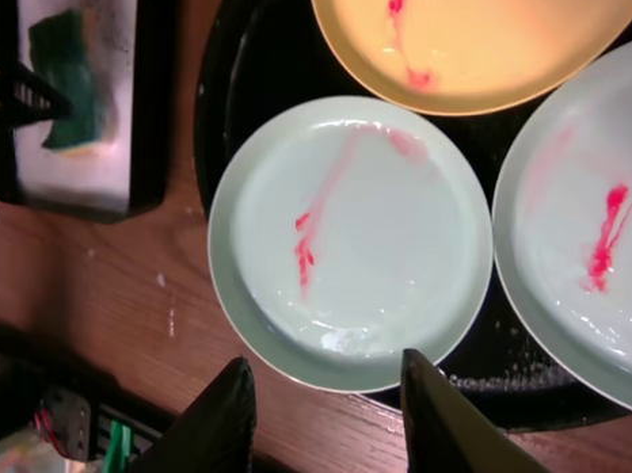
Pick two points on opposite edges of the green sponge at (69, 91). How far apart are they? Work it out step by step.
Actual span ≈ 11.7 cm
Edge pixels: (58, 15), (77, 147)
Span in pixels = √((77 - 58)² + (147 - 15)²) = 133 px
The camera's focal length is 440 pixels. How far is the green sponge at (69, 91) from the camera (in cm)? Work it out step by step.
Depth = focal length · actual span / span in pixels = 440 · 11.7 / 133 = 38.7 cm
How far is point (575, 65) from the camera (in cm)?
22.3
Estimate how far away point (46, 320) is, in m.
0.460
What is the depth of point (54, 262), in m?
0.446
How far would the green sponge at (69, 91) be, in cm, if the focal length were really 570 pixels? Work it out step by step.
Depth = focal length · actual span / span in pixels = 570 · 11.7 / 133 = 50.1 cm
